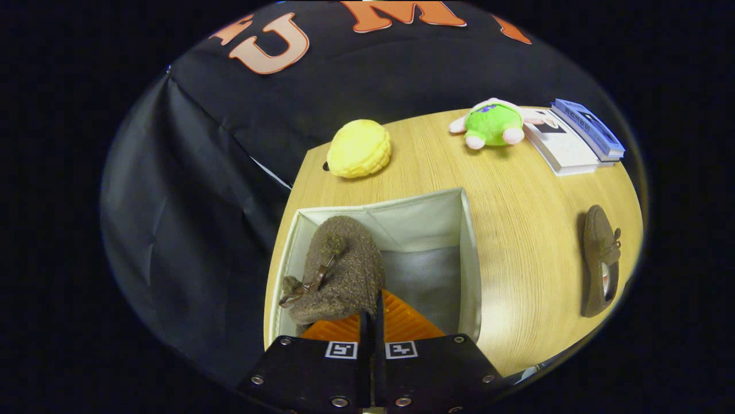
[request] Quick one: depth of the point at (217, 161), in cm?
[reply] 55.1 centimetres
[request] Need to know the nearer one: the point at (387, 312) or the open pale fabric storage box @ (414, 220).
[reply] The point at (387, 312)
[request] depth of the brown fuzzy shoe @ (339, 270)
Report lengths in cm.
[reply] 12.8 centimetres
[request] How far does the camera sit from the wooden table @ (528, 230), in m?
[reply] 0.244 metres
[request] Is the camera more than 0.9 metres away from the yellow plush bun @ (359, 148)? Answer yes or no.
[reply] No
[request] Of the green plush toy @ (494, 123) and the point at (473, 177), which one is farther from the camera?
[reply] The point at (473, 177)
